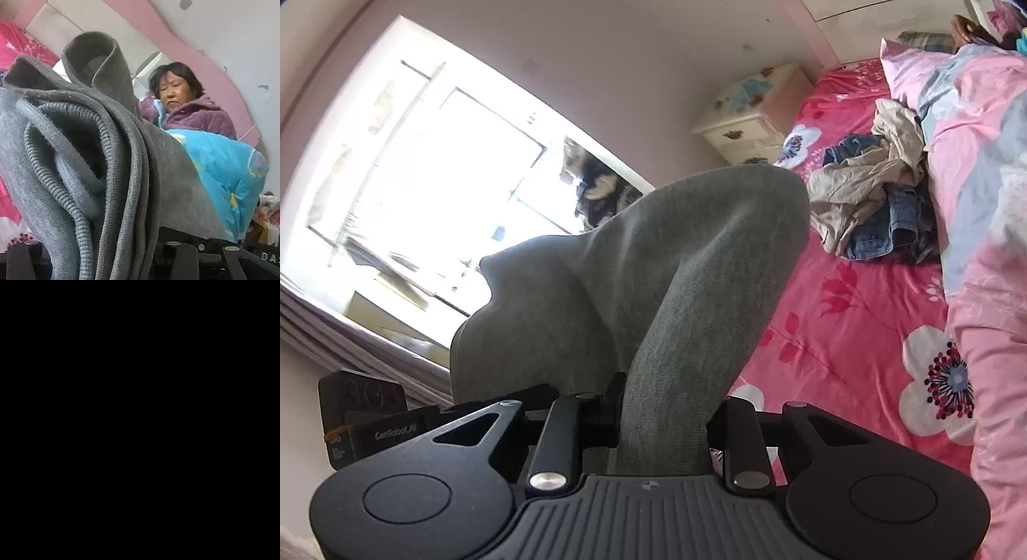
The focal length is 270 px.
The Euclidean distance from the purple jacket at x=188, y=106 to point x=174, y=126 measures 10.0 cm.
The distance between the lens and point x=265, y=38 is 125.0 cm.
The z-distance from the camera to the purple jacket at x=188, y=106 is 103.5 cm.
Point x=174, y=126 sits 102.1 cm from the camera.
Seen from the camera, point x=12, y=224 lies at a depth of 60.5 cm.
